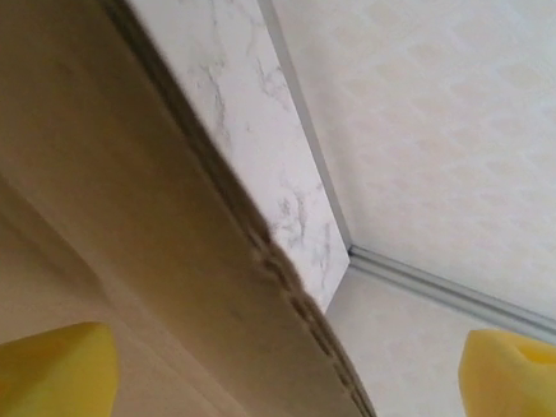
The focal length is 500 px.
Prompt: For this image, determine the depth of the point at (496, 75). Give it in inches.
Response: 14.3 in

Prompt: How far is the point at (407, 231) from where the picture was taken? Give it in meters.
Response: 0.704 m

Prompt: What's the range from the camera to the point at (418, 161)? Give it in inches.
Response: 20.6 in

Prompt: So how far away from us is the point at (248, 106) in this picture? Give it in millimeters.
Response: 414 mm

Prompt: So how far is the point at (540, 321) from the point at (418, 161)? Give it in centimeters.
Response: 38.1 cm

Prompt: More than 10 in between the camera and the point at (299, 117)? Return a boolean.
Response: True

